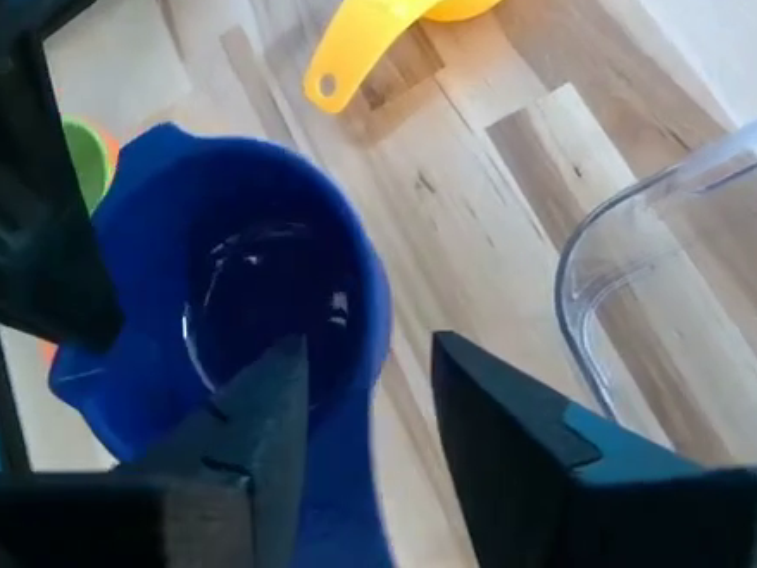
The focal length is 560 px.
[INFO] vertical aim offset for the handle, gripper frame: Up: 3.0 in
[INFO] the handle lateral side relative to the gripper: Right
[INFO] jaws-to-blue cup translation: Left: 1.3 in; up: 0.0 in; forward: 2.1 in
